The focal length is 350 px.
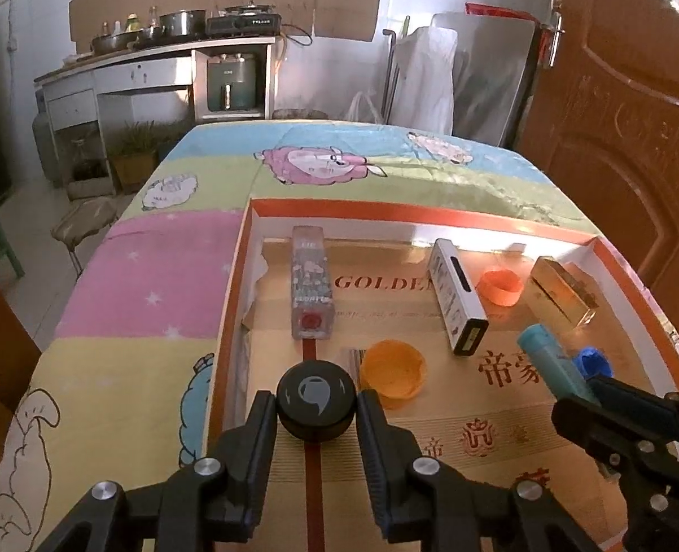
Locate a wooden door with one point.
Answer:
[661, 114]

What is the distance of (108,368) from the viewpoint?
5.60 inches

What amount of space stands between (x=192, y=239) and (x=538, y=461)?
0.252m

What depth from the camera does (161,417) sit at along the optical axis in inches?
5.13

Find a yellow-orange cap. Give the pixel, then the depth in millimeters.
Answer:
[391, 368], 149 millimeters

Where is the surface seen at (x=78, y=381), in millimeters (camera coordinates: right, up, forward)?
(-132, -50, 132)

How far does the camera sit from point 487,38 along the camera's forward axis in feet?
3.808

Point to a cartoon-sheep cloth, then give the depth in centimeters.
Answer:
(141, 277), 19.4 centimeters

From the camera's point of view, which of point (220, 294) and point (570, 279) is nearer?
point (220, 294)

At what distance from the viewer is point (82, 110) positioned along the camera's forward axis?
3.878 ft

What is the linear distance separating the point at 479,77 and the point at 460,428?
162.8cm

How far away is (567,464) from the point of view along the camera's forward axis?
12.8 cm

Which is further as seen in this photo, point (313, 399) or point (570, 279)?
point (570, 279)

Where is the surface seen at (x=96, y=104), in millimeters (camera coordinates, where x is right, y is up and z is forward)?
(-1111, 848, 1184)

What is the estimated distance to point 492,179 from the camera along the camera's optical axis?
0.392 metres

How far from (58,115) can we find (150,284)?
1789 millimetres

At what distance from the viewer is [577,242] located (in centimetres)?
25.5

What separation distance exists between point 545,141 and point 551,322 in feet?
2.881

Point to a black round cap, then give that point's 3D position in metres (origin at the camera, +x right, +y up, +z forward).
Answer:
(315, 401), at (-0.008, -0.044, 0.116)

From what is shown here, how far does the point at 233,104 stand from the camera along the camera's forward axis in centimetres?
141.9

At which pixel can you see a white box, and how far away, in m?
(457, 294), 0.171 m

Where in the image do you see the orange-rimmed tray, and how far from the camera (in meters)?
[238, 280], 0.169 meters

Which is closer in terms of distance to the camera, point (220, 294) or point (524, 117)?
point (220, 294)
